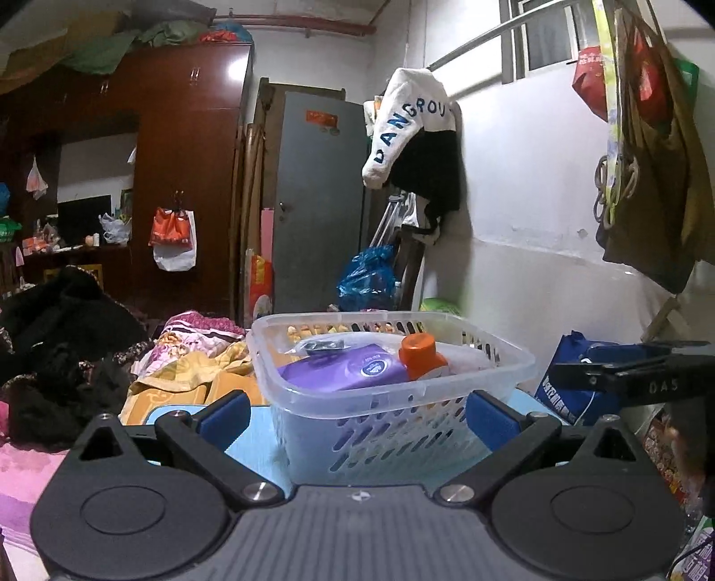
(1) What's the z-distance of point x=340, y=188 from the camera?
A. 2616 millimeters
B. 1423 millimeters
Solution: A. 2616 millimeters
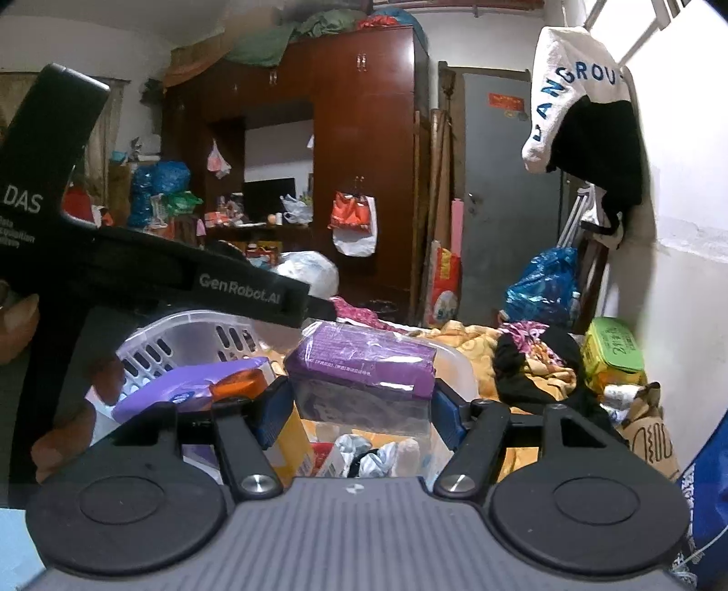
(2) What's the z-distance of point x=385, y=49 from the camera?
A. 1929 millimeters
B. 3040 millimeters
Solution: A. 1929 millimeters
